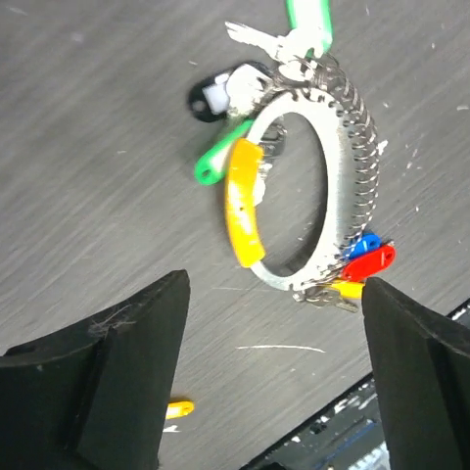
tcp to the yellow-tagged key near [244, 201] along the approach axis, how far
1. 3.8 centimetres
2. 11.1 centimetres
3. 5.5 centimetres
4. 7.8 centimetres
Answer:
4.
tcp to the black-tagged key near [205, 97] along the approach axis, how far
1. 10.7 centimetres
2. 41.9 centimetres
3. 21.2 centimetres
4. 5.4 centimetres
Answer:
1.
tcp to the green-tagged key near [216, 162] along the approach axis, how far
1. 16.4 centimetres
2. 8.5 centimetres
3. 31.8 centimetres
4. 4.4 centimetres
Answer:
2.
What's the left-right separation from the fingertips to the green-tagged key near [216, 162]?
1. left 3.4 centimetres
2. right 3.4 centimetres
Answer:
1.
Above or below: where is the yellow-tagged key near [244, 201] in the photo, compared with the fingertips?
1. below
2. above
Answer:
2.
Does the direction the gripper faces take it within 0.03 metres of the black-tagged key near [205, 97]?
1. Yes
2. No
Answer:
2.
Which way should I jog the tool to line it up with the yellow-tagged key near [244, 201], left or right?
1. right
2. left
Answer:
2.
